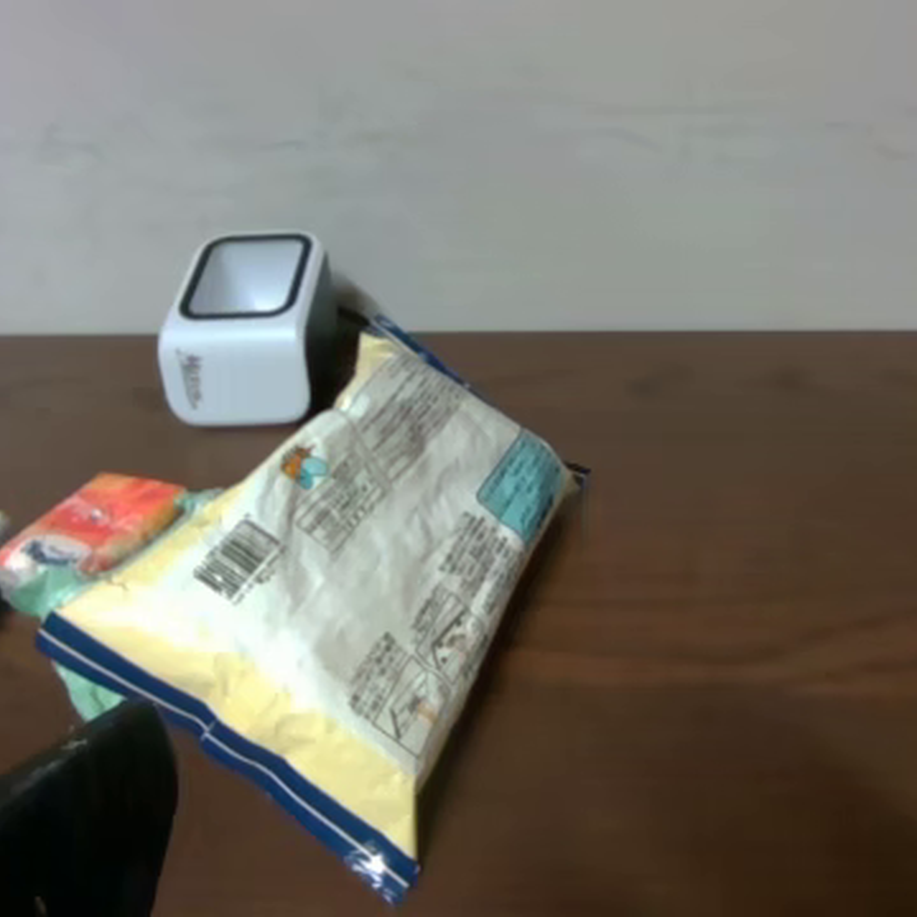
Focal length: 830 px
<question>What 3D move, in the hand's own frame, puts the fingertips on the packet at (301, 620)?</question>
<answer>left: 86 millimeters, then down: 83 millimeters, then forward: 142 millimeters</answer>
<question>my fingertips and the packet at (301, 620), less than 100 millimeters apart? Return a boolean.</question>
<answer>false</answer>
